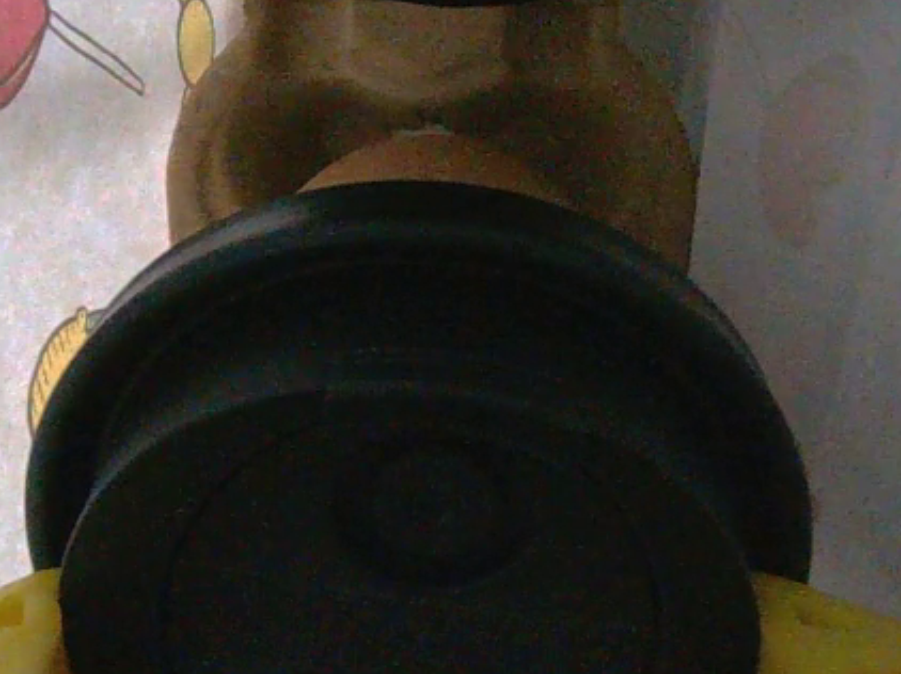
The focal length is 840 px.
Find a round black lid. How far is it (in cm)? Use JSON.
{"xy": [413, 480], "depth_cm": 7.3}
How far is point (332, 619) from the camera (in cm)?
8.0
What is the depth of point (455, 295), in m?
0.077
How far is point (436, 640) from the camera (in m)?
0.081
